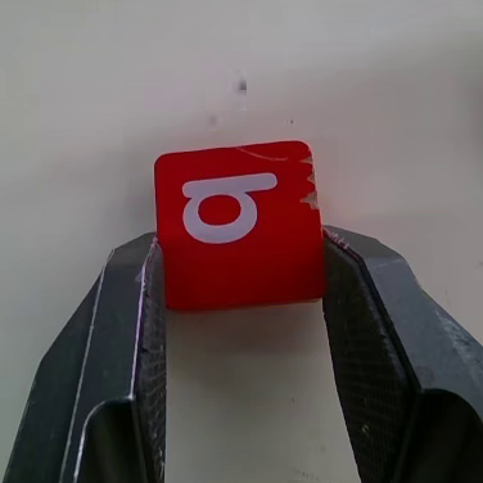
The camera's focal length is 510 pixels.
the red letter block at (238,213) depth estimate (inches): 4
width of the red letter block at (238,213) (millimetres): 30
